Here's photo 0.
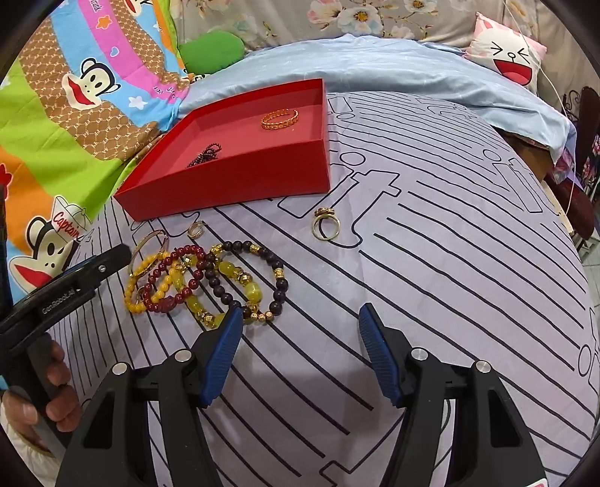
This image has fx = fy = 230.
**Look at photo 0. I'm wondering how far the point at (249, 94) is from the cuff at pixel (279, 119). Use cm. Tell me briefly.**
About 8 cm apart.

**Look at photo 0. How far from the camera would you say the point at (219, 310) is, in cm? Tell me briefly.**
Around 15 cm.

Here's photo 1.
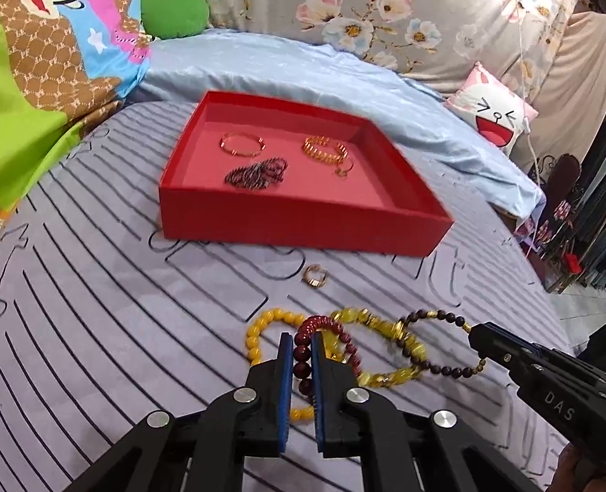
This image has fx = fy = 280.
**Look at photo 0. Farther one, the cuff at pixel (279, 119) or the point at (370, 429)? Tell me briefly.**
The cuff at pixel (279, 119) is more distant.

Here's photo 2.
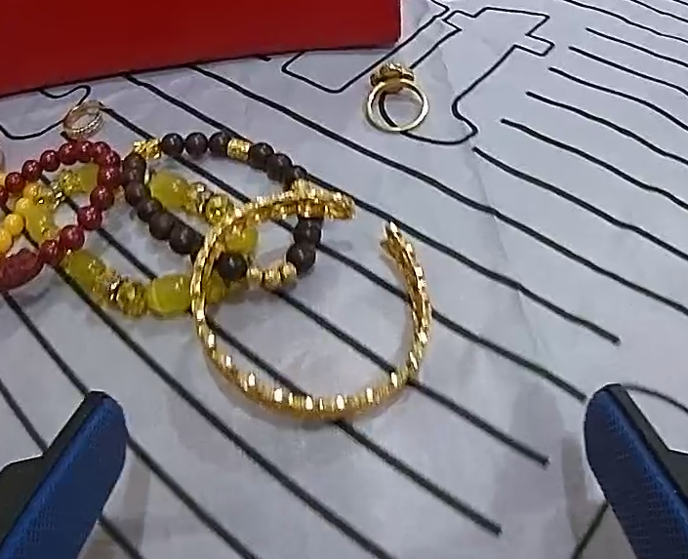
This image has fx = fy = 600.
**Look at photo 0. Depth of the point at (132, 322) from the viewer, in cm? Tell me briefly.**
Depth: 16 cm.

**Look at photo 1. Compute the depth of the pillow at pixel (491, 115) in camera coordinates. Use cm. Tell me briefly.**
The depth is 93 cm.

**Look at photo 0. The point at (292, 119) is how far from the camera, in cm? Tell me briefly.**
I'd estimate 29 cm.

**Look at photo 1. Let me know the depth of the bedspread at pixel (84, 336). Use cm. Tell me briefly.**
It's roughly 13 cm from the lens.

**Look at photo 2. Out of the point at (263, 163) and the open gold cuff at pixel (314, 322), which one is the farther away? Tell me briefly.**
That would be the point at (263, 163).

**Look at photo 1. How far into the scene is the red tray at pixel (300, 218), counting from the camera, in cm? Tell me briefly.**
20 cm from the camera.

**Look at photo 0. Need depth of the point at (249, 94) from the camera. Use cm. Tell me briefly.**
Looks like 31 cm.

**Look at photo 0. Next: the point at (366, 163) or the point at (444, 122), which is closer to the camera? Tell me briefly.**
The point at (366, 163), it seems.

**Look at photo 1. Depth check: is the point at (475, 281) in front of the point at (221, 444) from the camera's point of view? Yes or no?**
No

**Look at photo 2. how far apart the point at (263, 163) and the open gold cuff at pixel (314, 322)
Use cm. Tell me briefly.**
They're about 6 cm apart.

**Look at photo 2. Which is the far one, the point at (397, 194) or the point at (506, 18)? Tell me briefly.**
The point at (506, 18) is deeper.

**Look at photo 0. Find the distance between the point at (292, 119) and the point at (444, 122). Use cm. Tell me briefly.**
My estimate is 22 cm.

